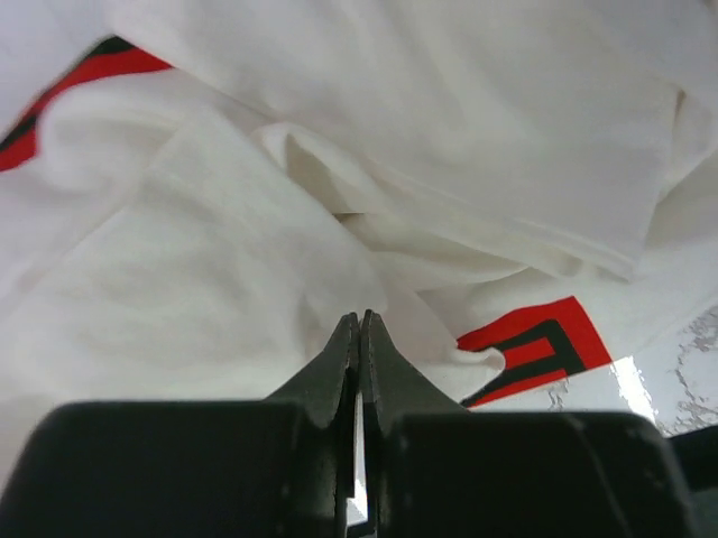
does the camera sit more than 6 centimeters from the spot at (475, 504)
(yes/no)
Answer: no
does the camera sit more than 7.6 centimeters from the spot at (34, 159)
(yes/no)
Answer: yes
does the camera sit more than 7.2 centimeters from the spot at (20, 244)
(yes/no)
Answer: yes
